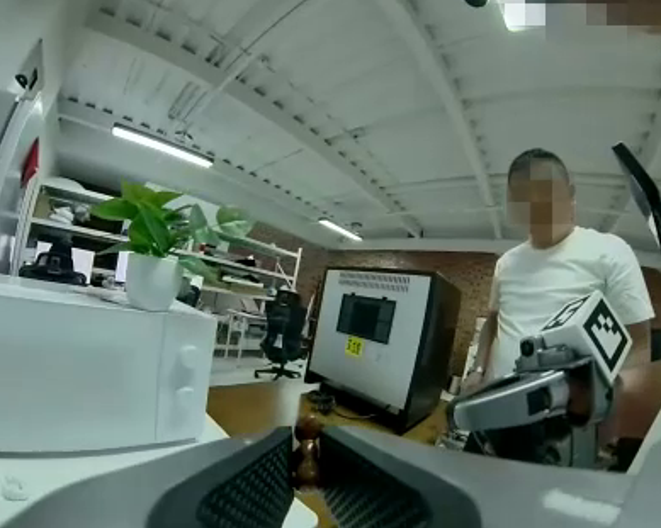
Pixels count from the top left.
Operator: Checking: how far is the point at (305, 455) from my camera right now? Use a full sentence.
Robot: Looking through the camera, the point at (305, 455) is about 0.3ft away.
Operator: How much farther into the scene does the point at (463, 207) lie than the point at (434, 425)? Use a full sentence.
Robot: The depth of the point at (463, 207) exceeds that of the point at (434, 425) by 9.4ft.
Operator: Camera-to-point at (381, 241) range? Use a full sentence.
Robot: Relative to the camera, the point at (381, 241) sits at a depth of 16.6ft.
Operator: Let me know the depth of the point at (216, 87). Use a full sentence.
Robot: The range from the camera to the point at (216, 87) is 6.0ft.
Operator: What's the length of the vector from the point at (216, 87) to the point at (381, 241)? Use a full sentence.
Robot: The segment joining the point at (216, 87) and the point at (381, 241) has a length of 12.7ft.
